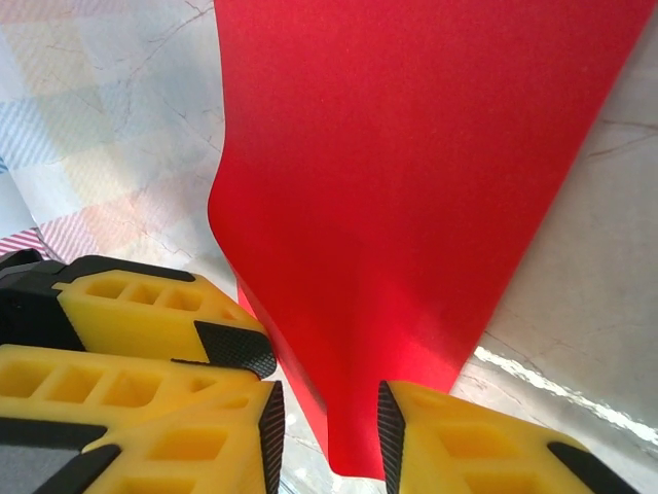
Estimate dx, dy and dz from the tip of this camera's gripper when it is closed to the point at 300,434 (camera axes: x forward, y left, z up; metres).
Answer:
(0.108, 0.013, -0.058)

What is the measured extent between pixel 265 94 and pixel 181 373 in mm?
74

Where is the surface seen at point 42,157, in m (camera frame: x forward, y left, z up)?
(0.342, 0.240, 0.077)

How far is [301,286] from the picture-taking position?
0.133 meters

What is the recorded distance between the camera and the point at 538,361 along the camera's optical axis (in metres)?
0.084

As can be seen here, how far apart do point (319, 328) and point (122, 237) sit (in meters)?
0.194

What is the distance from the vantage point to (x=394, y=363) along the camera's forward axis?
11.6cm

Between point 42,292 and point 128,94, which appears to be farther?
point 128,94

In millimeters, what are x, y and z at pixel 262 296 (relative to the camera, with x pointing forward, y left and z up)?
(145, 22, -17)

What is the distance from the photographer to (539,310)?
7.9 cm

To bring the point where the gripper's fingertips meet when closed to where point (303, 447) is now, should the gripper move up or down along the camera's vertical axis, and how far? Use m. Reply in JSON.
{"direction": "down", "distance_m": 0.065}

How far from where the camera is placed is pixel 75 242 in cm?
41.0

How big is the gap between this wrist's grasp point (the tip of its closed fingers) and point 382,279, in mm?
33

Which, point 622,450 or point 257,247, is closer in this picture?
point 622,450

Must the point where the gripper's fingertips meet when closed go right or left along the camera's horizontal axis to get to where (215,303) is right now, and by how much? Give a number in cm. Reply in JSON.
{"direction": "left", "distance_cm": 3.5}

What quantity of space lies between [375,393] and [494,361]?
1.83 inches

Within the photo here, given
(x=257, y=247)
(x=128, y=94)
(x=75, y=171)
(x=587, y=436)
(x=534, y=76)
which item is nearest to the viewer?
(x=534, y=76)

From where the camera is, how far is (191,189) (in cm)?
16.5

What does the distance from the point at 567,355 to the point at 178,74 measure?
13.6cm

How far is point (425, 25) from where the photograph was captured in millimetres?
70

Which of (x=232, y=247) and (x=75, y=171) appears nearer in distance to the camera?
(x=232, y=247)

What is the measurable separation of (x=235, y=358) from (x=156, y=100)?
0.333 feet

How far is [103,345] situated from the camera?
0.119 meters

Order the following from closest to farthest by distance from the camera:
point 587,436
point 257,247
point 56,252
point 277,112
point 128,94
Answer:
point 587,436, point 277,112, point 257,247, point 128,94, point 56,252

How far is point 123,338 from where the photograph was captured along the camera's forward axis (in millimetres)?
118

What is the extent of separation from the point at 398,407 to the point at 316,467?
15.5 centimetres

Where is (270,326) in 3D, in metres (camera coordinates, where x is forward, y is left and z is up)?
(0.127, 0.017, -0.025)
